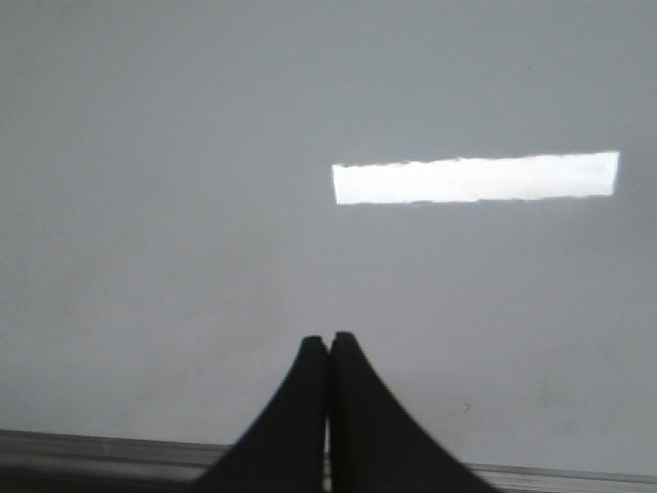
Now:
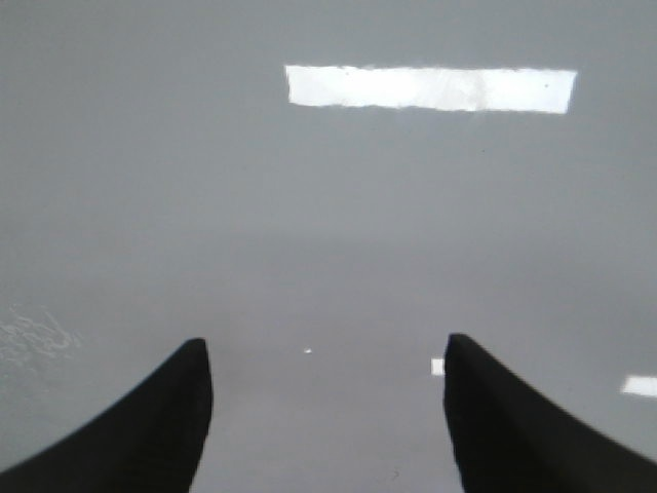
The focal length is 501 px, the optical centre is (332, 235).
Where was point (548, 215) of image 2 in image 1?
[614, 110]
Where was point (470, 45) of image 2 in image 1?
out of view
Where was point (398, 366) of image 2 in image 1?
[462, 279]
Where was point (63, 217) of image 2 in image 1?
[111, 161]
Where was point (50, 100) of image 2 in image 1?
[108, 62]
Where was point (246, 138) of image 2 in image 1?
[289, 73]
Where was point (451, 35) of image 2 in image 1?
out of view
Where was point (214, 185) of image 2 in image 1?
[257, 119]
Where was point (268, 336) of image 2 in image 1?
[314, 258]
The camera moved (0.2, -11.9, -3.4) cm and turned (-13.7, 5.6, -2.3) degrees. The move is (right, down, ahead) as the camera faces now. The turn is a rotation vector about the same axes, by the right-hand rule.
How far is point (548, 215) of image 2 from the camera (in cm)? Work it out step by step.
In image 1: (614, 110)
Lens distortion: small
With the camera's turn undone = (614, 110) rotated by (13.7, -5.6, 2.3) degrees = (581, -6)
Shift in y = -6 - 215 = -221 px
Pixels from centre = -6 - 235 = -241 px
Depth = (focal length * move down - pixels from centre * move ahead) / shift = (501 * (-11.9) - (-241) * (-3.4)) / (-221) = (-5961.9 - 819.4) / (-221) = -6781.3 / (-221) = 30.7 cm
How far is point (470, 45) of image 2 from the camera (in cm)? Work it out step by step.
In image 1: out of view, so can't triangulate
Depth by eye ~ 31.9 cm
